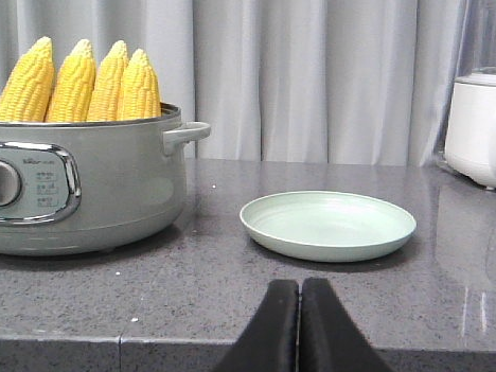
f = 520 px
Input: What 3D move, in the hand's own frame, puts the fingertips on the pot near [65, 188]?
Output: Move the gripper 0.205 m to the left, 0.098 m down and 0.336 m forward.
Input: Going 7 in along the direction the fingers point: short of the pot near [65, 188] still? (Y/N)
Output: Y
